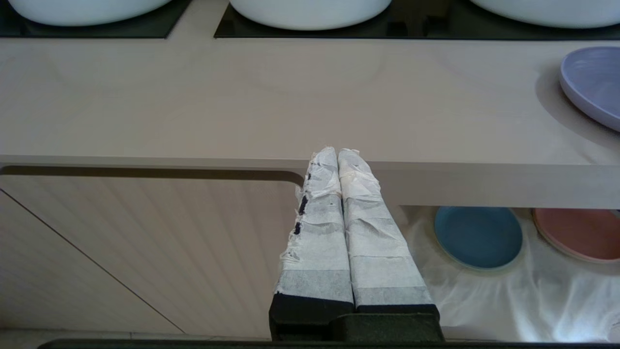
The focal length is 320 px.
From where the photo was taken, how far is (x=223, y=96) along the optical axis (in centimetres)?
40.9

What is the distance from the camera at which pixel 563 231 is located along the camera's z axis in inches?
27.88

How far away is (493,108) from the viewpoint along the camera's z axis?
1.272 ft

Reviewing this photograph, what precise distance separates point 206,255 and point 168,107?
250 mm

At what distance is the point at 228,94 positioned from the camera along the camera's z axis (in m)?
0.412

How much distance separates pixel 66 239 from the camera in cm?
50.1

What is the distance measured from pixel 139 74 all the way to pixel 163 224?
0.216 m

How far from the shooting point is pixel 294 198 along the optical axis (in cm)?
38.4

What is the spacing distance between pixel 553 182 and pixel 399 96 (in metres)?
0.199

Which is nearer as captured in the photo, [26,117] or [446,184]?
[446,184]

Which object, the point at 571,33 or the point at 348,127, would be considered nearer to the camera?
the point at 348,127

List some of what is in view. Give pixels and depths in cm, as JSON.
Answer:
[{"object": "blue plate", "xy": [477, 237], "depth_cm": 71.8}, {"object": "pink plate", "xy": [576, 233], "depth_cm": 70.9}]

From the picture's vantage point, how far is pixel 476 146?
34.6 cm

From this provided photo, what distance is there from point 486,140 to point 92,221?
20.89 inches

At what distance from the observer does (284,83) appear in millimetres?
426

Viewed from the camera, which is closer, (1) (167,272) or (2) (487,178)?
(2) (487,178)

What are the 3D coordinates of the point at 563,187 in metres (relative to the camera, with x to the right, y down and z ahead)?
(0.285, 0.009, 0.352)

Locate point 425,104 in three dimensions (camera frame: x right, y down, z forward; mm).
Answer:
(144, -93, 393)
